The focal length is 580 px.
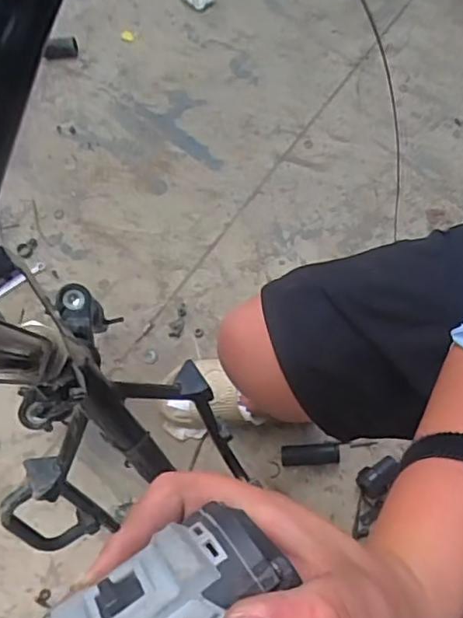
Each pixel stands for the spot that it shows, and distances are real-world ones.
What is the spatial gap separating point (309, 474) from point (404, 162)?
63.7 cm

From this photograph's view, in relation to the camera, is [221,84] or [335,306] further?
[221,84]

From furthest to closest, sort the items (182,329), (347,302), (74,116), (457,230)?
(74,116) → (182,329) → (457,230) → (347,302)

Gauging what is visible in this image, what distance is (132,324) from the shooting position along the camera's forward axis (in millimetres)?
1099

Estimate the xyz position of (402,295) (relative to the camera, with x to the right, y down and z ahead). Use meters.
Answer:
(0.141, -0.011, 0.464)

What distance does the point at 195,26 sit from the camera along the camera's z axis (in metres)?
1.33

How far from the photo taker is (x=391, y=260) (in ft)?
1.63

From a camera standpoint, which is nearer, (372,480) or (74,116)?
(372,480)

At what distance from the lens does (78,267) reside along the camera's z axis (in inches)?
45.41

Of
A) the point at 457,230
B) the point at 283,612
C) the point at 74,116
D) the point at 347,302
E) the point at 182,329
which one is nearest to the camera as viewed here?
the point at 283,612

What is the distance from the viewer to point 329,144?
1194mm

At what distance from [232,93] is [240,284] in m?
0.44

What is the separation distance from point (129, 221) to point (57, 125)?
0.833 ft

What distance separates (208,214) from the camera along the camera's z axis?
1.17 metres

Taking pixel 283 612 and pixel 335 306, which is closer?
pixel 283 612

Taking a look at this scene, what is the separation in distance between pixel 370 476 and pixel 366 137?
2.243 feet

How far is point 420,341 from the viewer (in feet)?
1.49

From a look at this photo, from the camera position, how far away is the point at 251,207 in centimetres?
115.8

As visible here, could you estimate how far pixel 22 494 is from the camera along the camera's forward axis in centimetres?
71.0

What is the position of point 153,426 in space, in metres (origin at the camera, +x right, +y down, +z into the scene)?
(-0.132, 0.203, 1.005)

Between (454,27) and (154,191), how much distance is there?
2.522ft

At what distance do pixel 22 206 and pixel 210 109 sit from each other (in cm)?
42.3

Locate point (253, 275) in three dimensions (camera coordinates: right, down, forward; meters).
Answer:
(0.045, -0.062, 1.112)
